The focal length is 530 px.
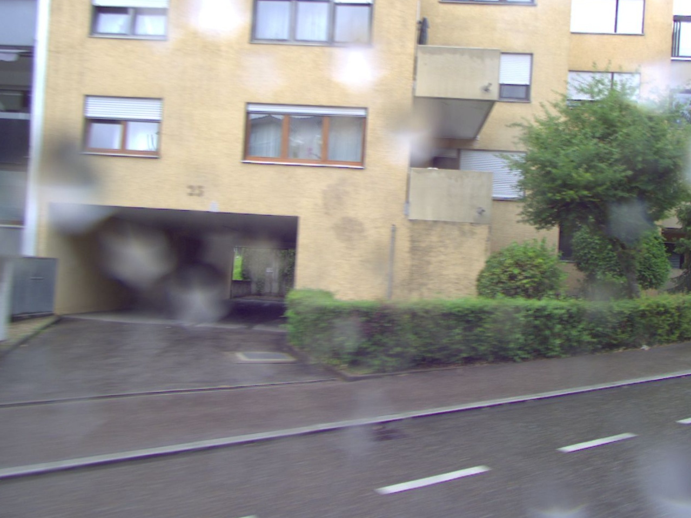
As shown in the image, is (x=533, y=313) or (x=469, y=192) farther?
(x=469, y=192)

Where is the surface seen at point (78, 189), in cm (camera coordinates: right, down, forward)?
(-648, -162, 1320)

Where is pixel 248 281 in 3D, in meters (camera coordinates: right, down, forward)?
(-5.73, 1.28, 31.84)

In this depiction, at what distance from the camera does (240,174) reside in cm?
1286

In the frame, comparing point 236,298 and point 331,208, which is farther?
point 236,298

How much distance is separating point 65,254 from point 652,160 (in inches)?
561

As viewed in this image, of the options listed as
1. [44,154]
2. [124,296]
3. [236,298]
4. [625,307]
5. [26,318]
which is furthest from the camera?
[236,298]

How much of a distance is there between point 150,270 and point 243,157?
8124mm

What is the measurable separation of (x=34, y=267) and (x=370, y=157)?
7.96m

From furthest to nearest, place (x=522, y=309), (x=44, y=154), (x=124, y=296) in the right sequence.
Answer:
(x=124, y=296)
(x=44, y=154)
(x=522, y=309)

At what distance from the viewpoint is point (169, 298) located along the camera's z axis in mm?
20486

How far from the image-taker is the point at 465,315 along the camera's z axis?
854 centimetres

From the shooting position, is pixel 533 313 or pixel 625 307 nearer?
pixel 533 313

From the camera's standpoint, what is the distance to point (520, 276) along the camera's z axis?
1067 cm

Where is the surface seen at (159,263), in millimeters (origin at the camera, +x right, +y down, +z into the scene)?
(-6803, 165, 19674)

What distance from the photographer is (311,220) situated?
12.7 metres

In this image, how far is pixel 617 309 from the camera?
34.7ft

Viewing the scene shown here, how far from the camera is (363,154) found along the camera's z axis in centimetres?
1267

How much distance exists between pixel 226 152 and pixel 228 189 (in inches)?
33.6

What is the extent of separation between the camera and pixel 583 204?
11.7 m

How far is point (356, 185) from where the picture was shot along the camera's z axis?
41.4 ft

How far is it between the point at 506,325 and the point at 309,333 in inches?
133

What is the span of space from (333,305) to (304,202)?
5.16 m
